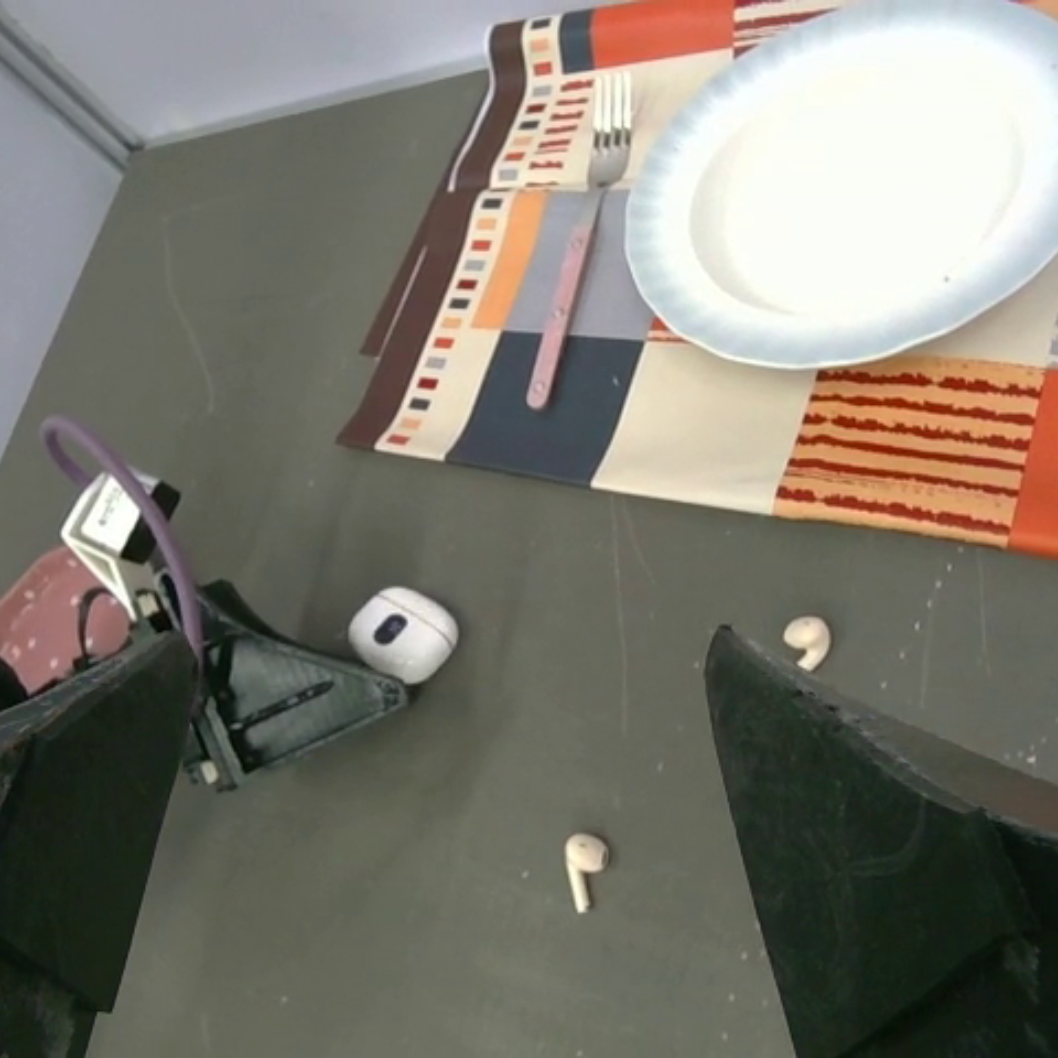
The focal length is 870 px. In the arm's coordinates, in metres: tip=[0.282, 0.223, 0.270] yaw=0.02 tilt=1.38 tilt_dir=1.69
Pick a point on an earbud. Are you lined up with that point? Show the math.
Earbud: pixel (587, 854)
Where the gripper would land if it went straight down: (748, 843)
Error right in the picture ~ -0.066 m
Error up in the picture ~ -0.001 m
Picture right, in the arm's axes = (cos(yaw), sin(yaw)) = (cos(0.02), sin(0.02)) = (1.000, 0.020)
Picture up, in the arm's axes = (-sin(yaw), cos(yaw)) = (-0.020, 1.000)
Move = error right * picture right + error up * picture up = -0.066 * (1.000, 0.020) + (-0.001) * (-0.020, 1.000) = (-0.066, -0.002) m
Goal = tip + move = (0.282, 0.223) + (-0.066, -0.002) = (0.216, 0.221) m
Distance to move = sqrt((-0.066)**2 + (-0.002)**2) = 0.066 m
Lined up (within 0.02 m)? 0.066 >= 0.02, so no
